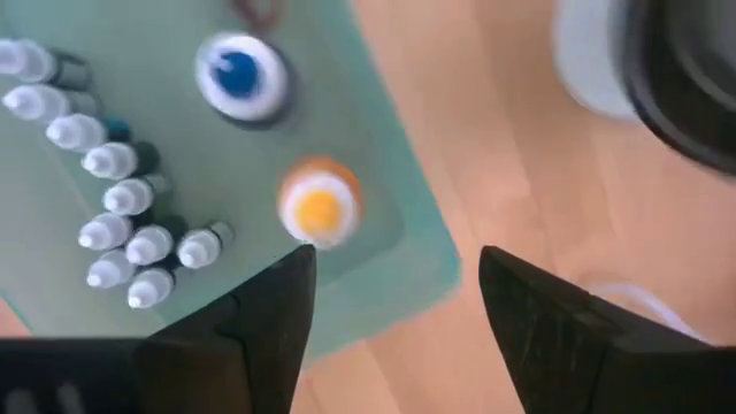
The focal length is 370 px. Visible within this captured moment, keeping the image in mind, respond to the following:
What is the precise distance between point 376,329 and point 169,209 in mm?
151

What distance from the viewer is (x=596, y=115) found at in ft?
0.804

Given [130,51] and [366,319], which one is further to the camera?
[366,319]

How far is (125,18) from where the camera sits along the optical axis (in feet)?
0.649

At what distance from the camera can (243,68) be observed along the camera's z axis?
0.392 ft

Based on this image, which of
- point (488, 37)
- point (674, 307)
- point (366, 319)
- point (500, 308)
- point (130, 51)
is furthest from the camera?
point (674, 307)

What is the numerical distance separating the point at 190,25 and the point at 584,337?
227 millimetres

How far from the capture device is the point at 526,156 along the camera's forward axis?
0.804ft

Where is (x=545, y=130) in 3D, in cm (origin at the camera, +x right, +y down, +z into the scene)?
(11.7, -5.0, 24.3)

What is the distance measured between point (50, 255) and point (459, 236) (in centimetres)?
25.0

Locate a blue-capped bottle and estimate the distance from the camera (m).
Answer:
[239, 73], 0.119 m

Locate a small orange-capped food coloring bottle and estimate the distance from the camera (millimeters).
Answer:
(319, 206), 131 millimeters

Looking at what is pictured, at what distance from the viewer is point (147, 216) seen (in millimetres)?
214

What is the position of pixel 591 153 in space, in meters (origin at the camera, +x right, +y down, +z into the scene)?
(0.152, -0.037, 0.250)

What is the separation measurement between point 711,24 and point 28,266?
1.095 ft

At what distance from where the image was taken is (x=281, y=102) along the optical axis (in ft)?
0.437

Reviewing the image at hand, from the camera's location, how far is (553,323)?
2.91 inches

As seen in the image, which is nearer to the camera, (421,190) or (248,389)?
(248,389)

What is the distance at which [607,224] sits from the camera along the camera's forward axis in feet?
0.858
